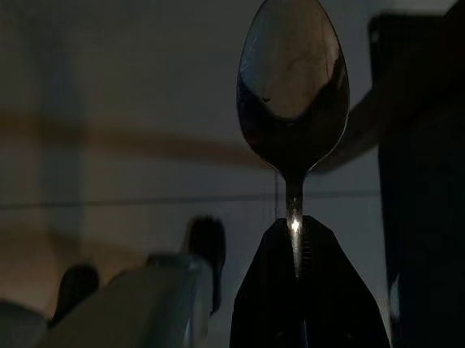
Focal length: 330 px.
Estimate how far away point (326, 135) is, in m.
0.11
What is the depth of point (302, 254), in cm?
8.5
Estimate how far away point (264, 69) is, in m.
0.11
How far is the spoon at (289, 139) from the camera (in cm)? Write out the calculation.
Real size ≈ 3.1 cm
Opposite edges: (246, 139), (338, 139)
Size in pixels = 338 - 246 = 92 px
Depth = focal length · real size / size in pixels = 330 · 3.1 / 92 = 11.1 cm
